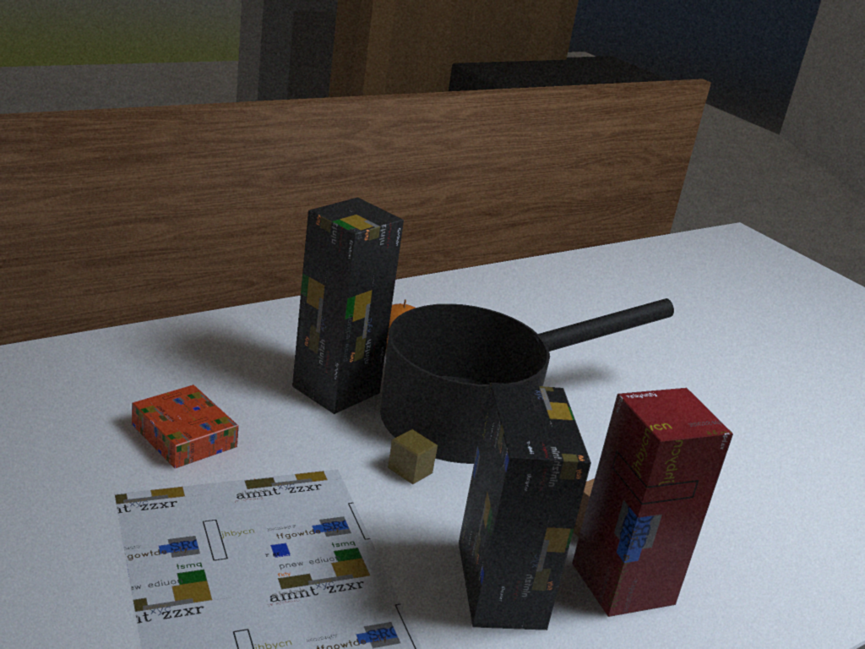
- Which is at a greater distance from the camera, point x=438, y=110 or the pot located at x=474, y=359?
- Point x=438, y=110 sits farther back.
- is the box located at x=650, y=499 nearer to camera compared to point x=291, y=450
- Yes
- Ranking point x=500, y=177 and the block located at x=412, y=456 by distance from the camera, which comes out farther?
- My answer is point x=500, y=177.
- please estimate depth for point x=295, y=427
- 41.9 inches from the camera.
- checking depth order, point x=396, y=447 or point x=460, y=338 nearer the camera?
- Closer: point x=396, y=447
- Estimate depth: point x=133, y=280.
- Point x=133, y=280 sits about 53.0 inches away.
